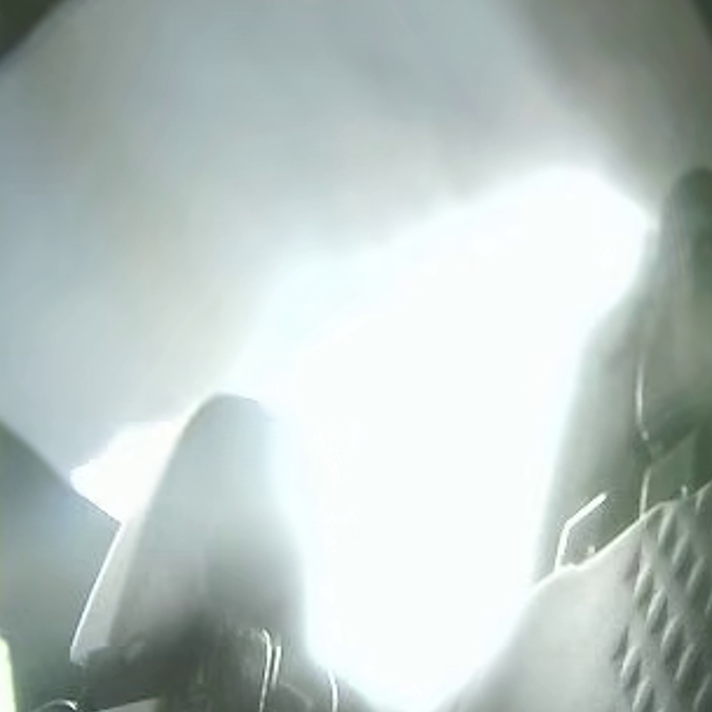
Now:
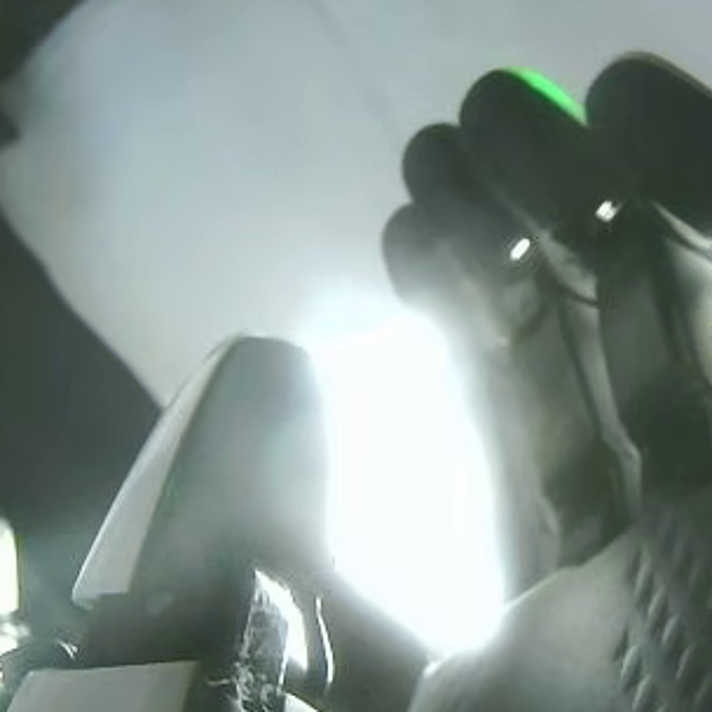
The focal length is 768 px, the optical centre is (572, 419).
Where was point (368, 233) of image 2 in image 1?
[249, 297]
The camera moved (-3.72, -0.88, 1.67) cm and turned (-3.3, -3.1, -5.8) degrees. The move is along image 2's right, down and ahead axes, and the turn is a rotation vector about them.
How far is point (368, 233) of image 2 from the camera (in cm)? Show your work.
Same point in image 1: (249, 297)
Lens distortion: small
Corrected for the turn = (249, 297) rotated by (3.3, 3.1, 5.8) degrees = (309, 224)
Disparity in x = 309 − 368 = -59 px
Pixels from centre = 309 − 572 = -263 px
Depth = (focal length × move right − pixels from centre × move ahead) / disparity = (768 × (-3.72) − (-263) × 1.67) / (-59) = (-2856.96 − (-439.21)) / (-59) = -2417.75 / (-59) = 41.0 cm
